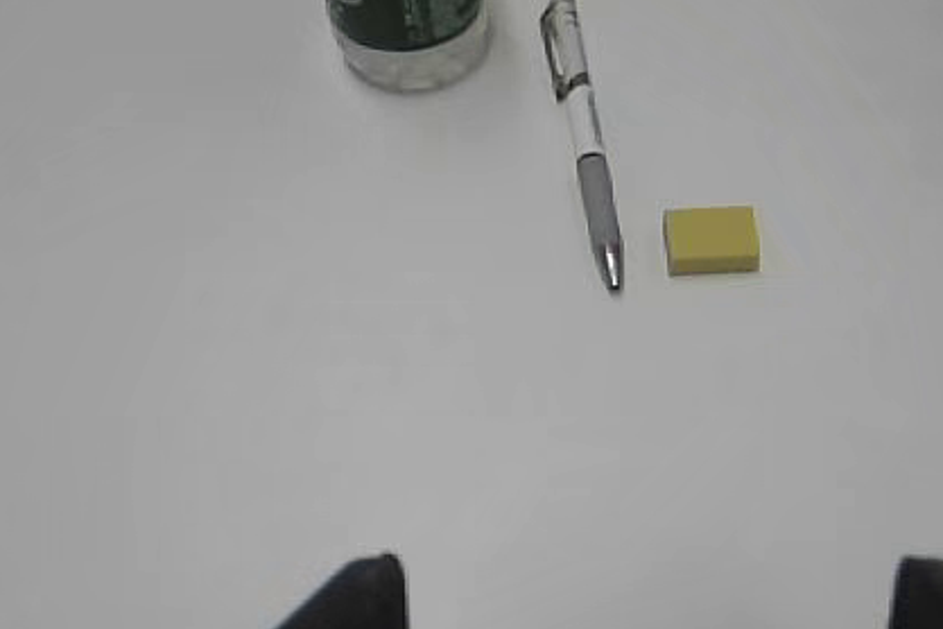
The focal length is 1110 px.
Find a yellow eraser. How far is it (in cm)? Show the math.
Location: (706, 238)
Opposite edges: (666, 242), (759, 238)
Size in pixels = sqrt((759 - 666)^2 + (242 - 238)^2) = 93 px
Real size ≈ 3.2 cm
Distance from the camera = focal length * real size / size in pixels = 1110 * 3.2 / 93 = 38.2 cm
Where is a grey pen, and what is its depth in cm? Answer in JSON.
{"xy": [561, 35], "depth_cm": 43.3}
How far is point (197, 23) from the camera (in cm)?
44.1
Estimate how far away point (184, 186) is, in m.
0.40
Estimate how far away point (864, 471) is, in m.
0.35
